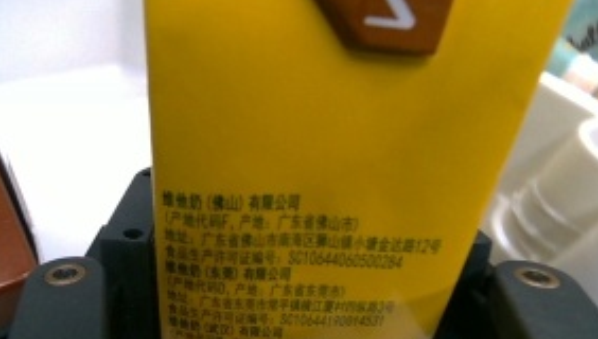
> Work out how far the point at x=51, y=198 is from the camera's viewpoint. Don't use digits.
fourteen centimetres
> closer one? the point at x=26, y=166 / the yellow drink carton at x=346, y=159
the yellow drink carton at x=346, y=159
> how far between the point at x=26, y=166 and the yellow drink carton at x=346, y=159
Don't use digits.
fourteen centimetres
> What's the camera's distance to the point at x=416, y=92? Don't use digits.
five centimetres
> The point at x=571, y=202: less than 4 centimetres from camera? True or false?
false
